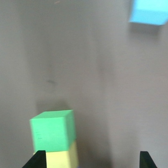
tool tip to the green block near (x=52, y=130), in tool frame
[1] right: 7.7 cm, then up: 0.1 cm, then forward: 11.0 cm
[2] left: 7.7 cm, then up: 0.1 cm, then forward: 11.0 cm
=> 2
